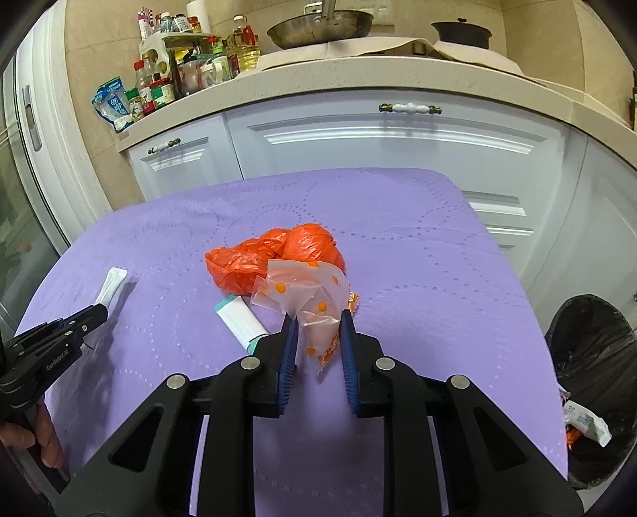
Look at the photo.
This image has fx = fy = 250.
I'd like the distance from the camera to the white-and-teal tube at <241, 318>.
Its depth is about 15.9 centimetres.

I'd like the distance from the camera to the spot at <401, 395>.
Its depth is about 6.1 centimetres.

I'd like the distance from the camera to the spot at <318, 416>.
Its depth is about 11.3 centimetres.

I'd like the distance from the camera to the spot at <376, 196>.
Its depth is about 27.0 centimetres.

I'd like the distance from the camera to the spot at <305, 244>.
Its depth is about 15.7 centimetres.

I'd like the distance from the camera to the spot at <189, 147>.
Its depth is about 51.5 centimetres.

